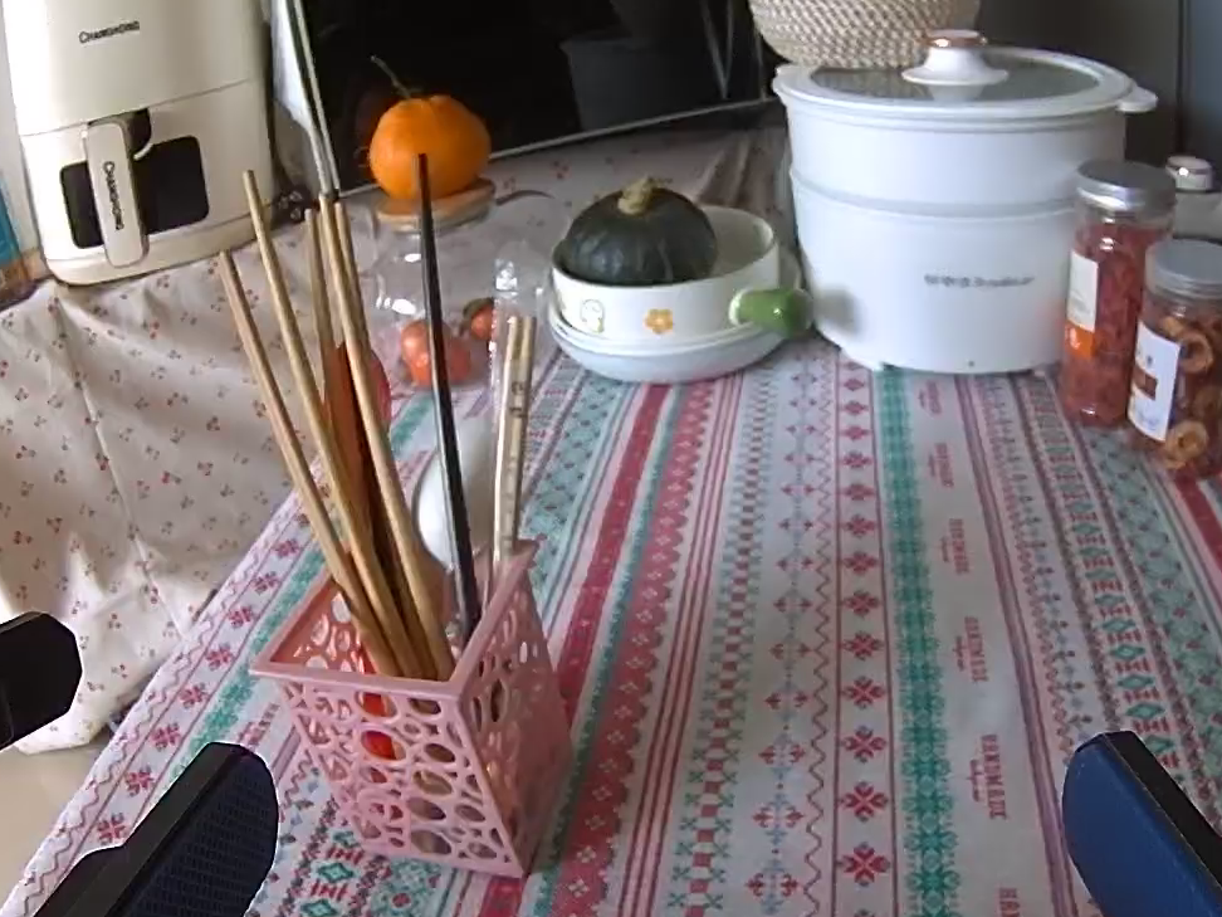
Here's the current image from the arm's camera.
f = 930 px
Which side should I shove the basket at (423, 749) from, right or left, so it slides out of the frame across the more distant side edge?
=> left
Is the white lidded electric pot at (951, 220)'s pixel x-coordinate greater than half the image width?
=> yes
